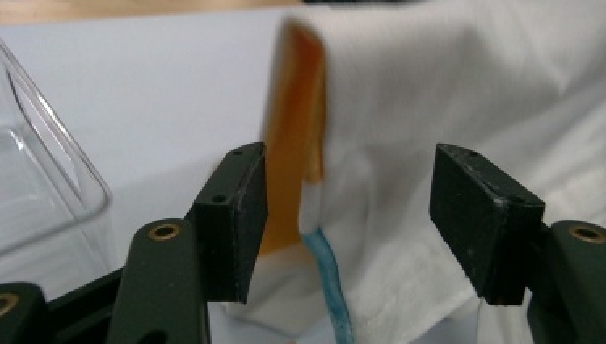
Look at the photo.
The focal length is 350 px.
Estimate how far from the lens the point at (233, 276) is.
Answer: 7.9 cm
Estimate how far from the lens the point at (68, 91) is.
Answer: 28.3 cm
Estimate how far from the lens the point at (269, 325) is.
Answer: 20.1 cm
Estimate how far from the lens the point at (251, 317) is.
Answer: 20.1 cm
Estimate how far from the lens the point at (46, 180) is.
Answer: 22.4 cm
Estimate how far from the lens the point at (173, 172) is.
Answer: 25.2 cm
